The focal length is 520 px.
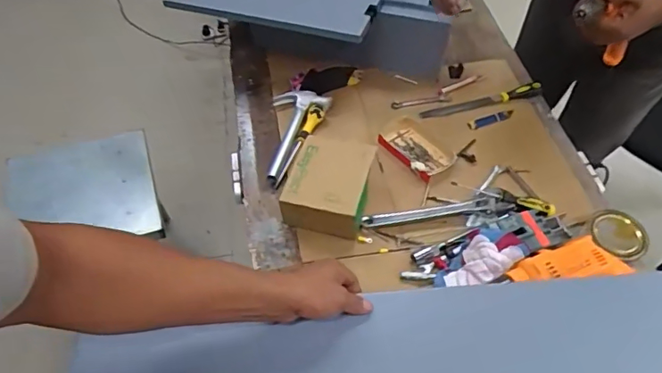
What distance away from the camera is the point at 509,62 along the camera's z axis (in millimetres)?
1322

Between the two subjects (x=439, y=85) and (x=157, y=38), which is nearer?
(x=439, y=85)

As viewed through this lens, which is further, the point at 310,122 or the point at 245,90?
the point at 245,90

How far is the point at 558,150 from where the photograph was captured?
1.083 meters

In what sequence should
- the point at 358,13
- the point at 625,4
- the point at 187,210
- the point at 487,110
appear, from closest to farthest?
the point at 625,4, the point at 487,110, the point at 358,13, the point at 187,210

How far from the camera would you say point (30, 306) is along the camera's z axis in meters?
0.432

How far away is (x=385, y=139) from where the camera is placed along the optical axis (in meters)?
1.098

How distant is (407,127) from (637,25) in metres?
0.460

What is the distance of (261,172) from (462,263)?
443 mm

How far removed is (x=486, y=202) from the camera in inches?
38.53

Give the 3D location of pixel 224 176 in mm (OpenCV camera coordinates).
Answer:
(-444, -43, 2146)

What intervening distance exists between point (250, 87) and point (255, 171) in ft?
0.937

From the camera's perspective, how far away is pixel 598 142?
1.295m

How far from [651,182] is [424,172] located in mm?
1246

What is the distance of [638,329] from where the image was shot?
2.158 feet

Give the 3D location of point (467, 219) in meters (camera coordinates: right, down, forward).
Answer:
(0.258, 0.062, 0.976)

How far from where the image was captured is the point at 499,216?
3.135 ft

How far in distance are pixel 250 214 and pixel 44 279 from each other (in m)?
0.584

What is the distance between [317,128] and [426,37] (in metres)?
0.351

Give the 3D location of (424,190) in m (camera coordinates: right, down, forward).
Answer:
(0.185, 0.008, 1.024)

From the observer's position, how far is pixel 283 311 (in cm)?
56.6

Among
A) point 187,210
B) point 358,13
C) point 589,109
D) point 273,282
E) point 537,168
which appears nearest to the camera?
point 273,282

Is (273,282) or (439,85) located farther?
(439,85)
